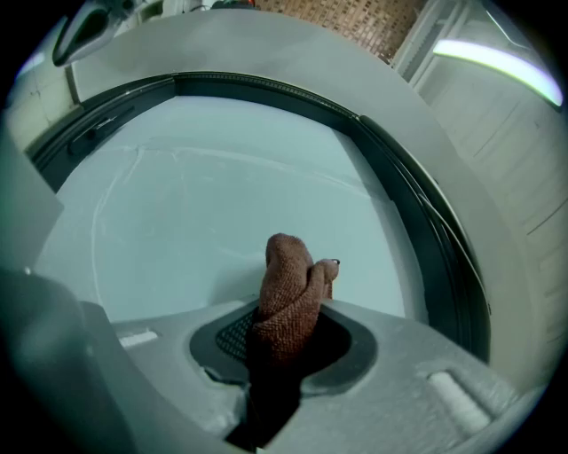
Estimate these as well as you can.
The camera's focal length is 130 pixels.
Which one's nearer, the spot at (366,215) or the brown cloth at (288,298)? Tell me briefly. Answer: Pretty sure it's the brown cloth at (288,298).
What distance is the spot at (311,105) from the camera at in inches? No need to be exact. Tell me briefly. Answer: 16 inches from the camera.
Is the gap between the camera and the spot at (229,160) smaller than 3.9 inches? Return a boolean. Answer: False
How much more depth does the spot at (293,175) have than the spot at (281,192) in inches? No need to be exact. Tell me briefly. Answer: 1 inch more distance.
